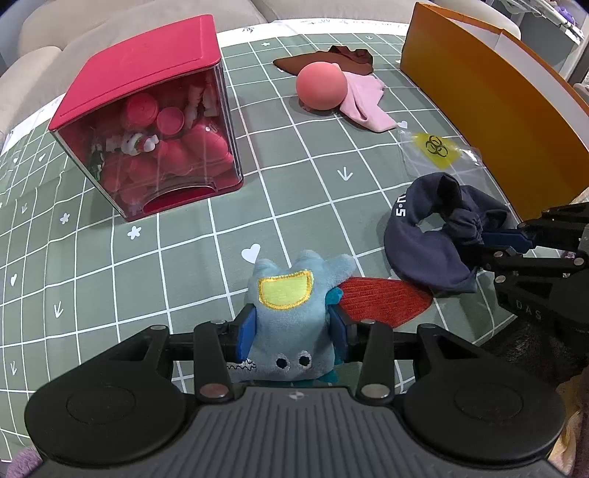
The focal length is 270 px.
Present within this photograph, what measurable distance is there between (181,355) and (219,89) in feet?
0.47

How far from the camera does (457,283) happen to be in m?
0.17

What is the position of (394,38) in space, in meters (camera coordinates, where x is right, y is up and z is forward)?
(0.188, 0.392, 0.386)

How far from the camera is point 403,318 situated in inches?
6.91

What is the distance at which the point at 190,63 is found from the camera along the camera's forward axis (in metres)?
0.12

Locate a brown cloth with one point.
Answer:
(331, 59)

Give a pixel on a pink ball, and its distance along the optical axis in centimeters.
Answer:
(321, 85), 23.4 centimeters

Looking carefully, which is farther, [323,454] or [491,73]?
[491,73]

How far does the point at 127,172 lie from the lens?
0.552 ft

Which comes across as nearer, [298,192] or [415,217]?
[415,217]

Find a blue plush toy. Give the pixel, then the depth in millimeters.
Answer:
(290,313), 140 millimeters

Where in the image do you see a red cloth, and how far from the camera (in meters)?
(383, 300), 0.172 meters

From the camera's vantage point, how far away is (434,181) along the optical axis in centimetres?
17.9

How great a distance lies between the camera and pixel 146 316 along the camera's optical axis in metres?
0.18

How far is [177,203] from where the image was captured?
0.21 meters

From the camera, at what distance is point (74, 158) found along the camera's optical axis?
13.6 centimetres

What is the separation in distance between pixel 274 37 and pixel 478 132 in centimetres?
34.9

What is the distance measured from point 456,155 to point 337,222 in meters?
0.17

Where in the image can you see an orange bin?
(493,110)

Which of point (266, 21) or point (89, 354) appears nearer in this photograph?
point (89, 354)

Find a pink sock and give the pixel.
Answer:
[368,107]

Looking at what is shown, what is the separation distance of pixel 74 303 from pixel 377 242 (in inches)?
10.29

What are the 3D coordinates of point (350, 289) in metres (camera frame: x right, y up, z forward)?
(0.033, -0.027, 0.163)
